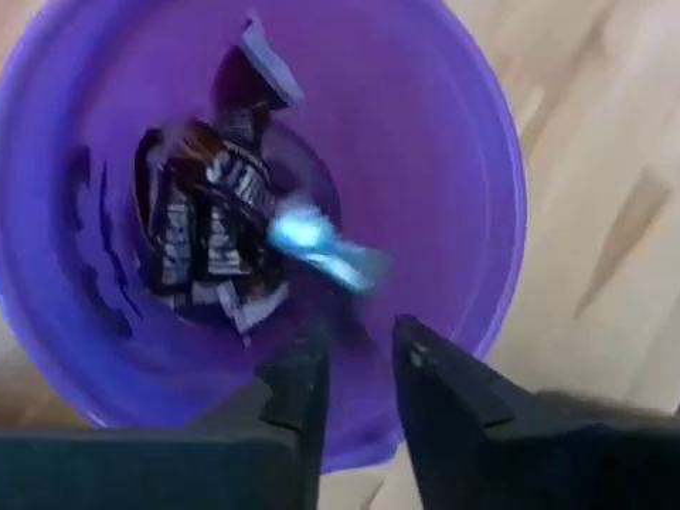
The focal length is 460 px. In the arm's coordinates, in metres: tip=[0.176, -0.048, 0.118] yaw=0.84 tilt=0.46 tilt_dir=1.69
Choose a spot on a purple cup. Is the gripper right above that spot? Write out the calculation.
Purple cup: pixel (476, 128)
Spot straight below the gripper: (276, 300)
Error right in the image ~ 0.047 m
Error up in the image ~ 0.060 m
Image right, in the arm's axes = (cos(yaw), sin(yaw)) = (cos(0.84), sin(0.84)) = (0.667, 0.745)
Image up, in the arm's axes = (-sin(yaw), cos(yaw)) = (-0.745, 0.667)
Move = error right * image right + error up * image up = 0.047 * (0.667, 0.745) + 0.060 * (-0.745, 0.667) = (-0.013, 0.075) m
New position = tip + move = (0.176, -0.048) + (-0.013, 0.075) = (0.163, 0.027) m
Distance to move = sqrt((-0.013)**2 + 0.075**2) = 0.076 m
Lined up (within 0.02 m)? 0.076 >= 0.02, so no
